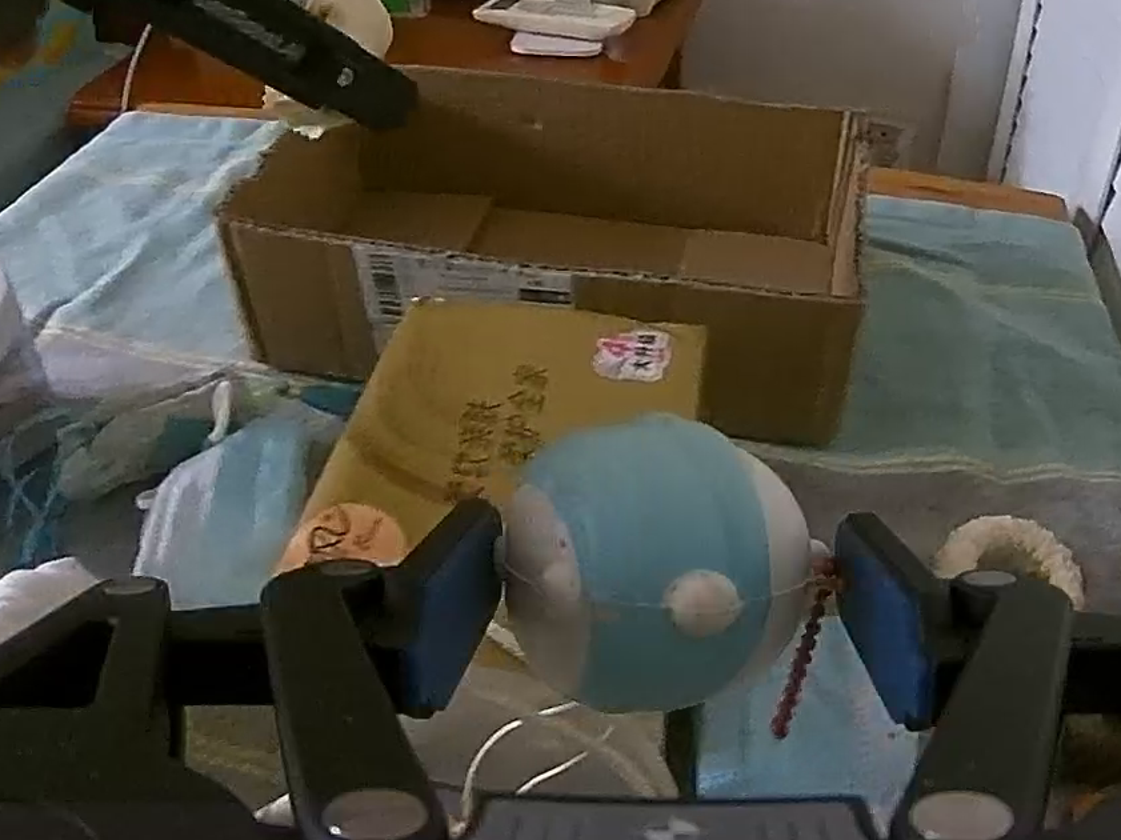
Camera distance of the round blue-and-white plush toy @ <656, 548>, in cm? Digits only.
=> 11.8
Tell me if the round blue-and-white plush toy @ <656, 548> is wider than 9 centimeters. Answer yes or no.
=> no
